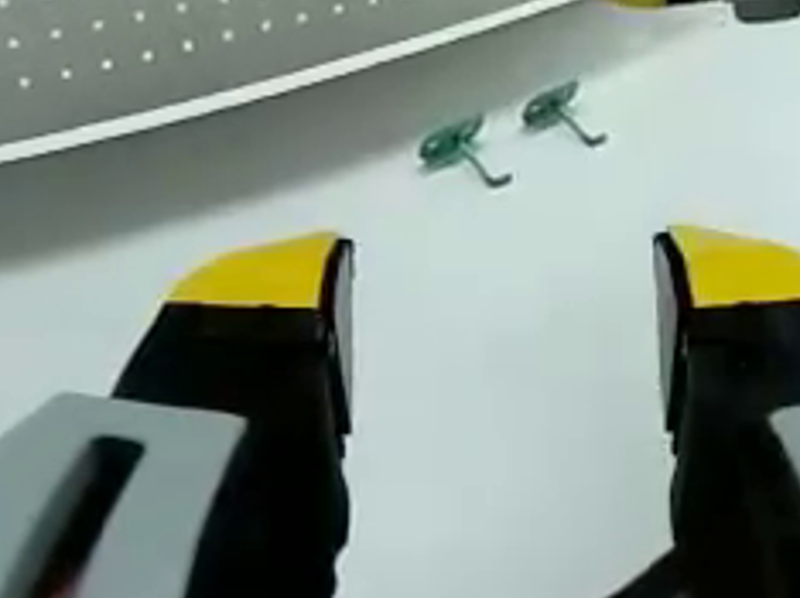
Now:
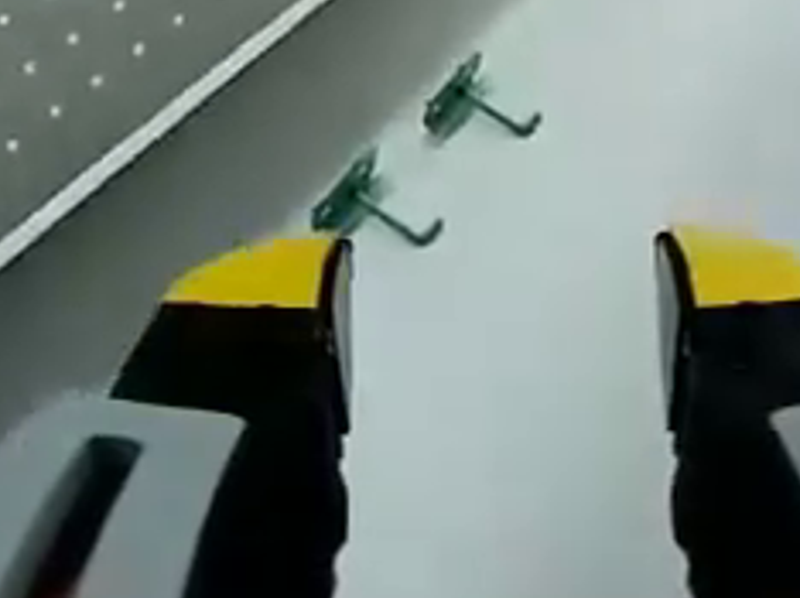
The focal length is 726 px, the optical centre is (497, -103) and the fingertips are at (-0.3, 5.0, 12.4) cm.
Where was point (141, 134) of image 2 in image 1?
[292, 79]
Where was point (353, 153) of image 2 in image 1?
[466, 115]
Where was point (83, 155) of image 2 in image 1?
[237, 76]
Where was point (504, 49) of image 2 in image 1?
[598, 92]
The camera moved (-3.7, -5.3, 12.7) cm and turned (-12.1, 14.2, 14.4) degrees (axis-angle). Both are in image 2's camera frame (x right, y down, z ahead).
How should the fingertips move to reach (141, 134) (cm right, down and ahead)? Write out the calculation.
In image 1: (292, 79)
Lens distortion: too large to triangulate
Estimated depth ≈ 30.2 cm
Right of the camera ≈ -16.9 cm
Down from the camera ≈ 11.3 cm
Offset = (right, down, depth) - fingertips = (-16.9, 11.3, 30.2) - (-0.3, 5.0, 12.4) = (-16.6, 6.3, 17.8) cm
Would closing now pinch that exact spot? no
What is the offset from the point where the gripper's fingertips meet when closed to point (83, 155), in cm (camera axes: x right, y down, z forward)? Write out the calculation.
In image 1: (237, 76)
Lens distortion: too large to triangulate
Estimated depth ≈ 27.6 cm
Right of the camera ≈ -18.8 cm
Down from the camera ≈ 11.7 cm
Offset = (right, down, depth) - fingertips = (-18.8, 11.7, 27.6) - (-0.3, 5.0, 12.4) = (-18.5, 6.7, 15.2) cm
Would closing now pinch that exact spot? no
